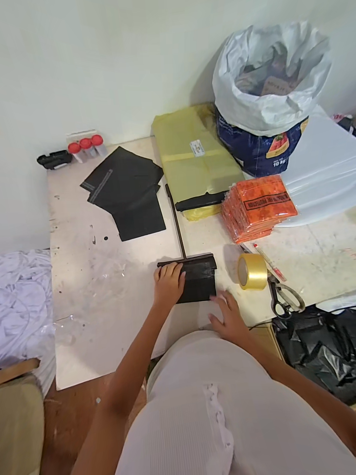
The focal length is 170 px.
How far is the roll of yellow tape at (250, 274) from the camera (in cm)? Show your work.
Edges: (252, 253), (252, 290)
Actual size: about 10.4 cm
Apparent size = 290 - 253 = 37 px
Depth = focal length * actual size / apparent size = 170 * 10.4 / 37 = 47.8 cm
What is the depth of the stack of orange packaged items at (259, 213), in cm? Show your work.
Edges: (224, 222), (287, 191)
Actual size: about 21.3 cm
Apparent size = sqrt((287 - 224)^2 + (222 - 191)^2) = 70 px
Depth = focal length * actual size / apparent size = 170 * 21.3 / 70 = 51.7 cm
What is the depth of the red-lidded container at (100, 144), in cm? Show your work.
Edges: (94, 134), (104, 157)
Actual size: about 9.6 cm
Apparent size = sqrt((104 - 94)^2 + (157 - 134)^2) = 25 px
Depth = focal length * actual size / apparent size = 170 * 9.6 / 25 = 65.3 cm
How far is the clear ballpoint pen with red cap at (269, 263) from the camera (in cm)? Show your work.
Edges: (253, 244), (284, 282)
Actual size: about 15.7 cm
Apparent size = sqrt((284 - 253)^2 + (282 - 244)^2) = 49 px
Depth = focal length * actual size / apparent size = 170 * 15.7 / 49 = 54.5 cm
